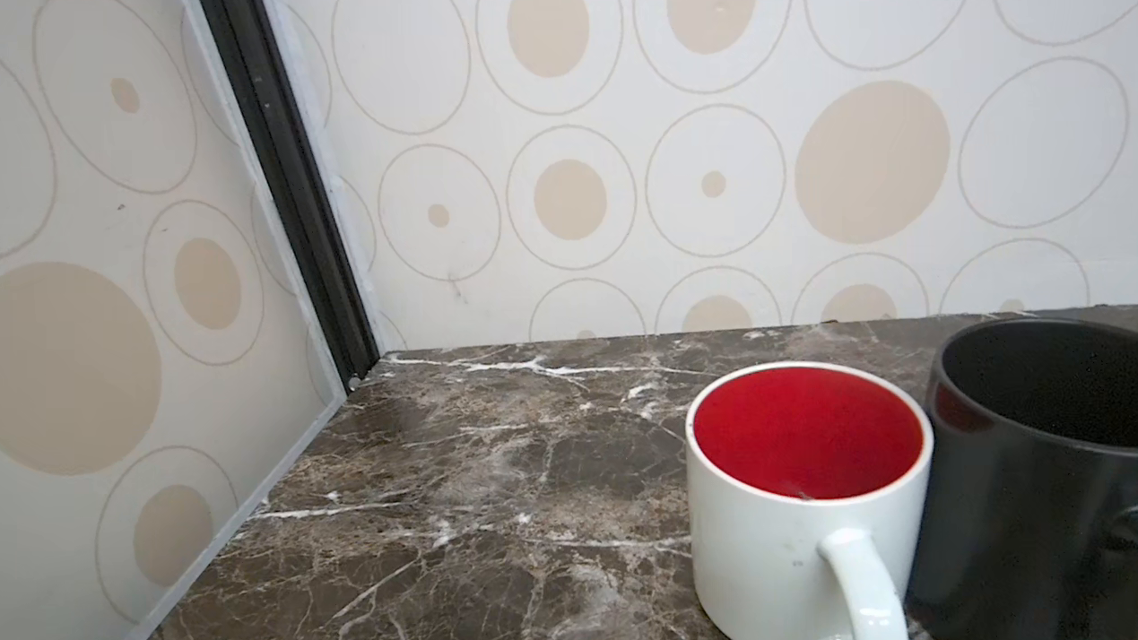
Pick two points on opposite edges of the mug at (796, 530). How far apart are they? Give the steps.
Actual span ≈ 7.4 cm
Edge pixels: (691, 520), (915, 543)
Span in pixels = √((915 − 691)² + (543 − 520)²) = 225 px
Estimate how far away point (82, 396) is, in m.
0.33
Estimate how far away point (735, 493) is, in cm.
19.7
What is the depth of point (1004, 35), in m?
0.39
